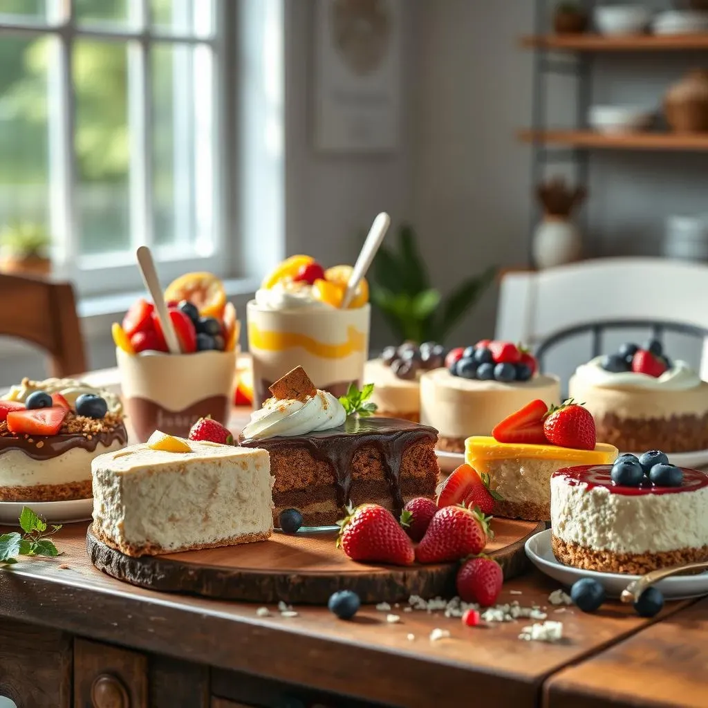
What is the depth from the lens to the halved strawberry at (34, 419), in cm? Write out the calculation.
Opposite edges: (6, 421), (67, 414)
Real size across the line of sight ≈ 3.7 cm
Size in the image = √((67 - 6)² + (421 - 414)²) = 61 px
Focal length ≈ 2190 px
Distance from the camera = focal length × real size / size in the image = 2190 × 3.7 / 61 = 132.8 cm
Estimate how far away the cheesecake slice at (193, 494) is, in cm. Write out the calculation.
Opposite edges: (92, 494), (271, 494)
Real size across the line of sight ≈ 9.9 cm
Size in the image = 271 - 92 = 179 px
Distance from the camera = focal length × real size / size in the image = 2190 × 9.9 / 179 = 121.1 cm
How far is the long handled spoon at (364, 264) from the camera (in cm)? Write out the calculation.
Opposite edges: (386, 212), (343, 308)
Real size across the line of sight ≈ 6.9 cm
Size in the image = √((386 - 343)² + (308 - 212)²) = 105 px
Distance from the camera = focal length × real size / size in the image = 2190 × 6.9 / 105 = 143.9 cm
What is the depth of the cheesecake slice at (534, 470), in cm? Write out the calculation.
Opposite edges: (464, 451), (615, 459)
Real size across the line of sight ≈ 8.9 cm
Size in the image = √((615 - 464)² + (459 - 451)²) = 151 px
Distance from the camera = focal length × real size / size in the image = 2190 × 8.9 / 151 = 129.1 cm
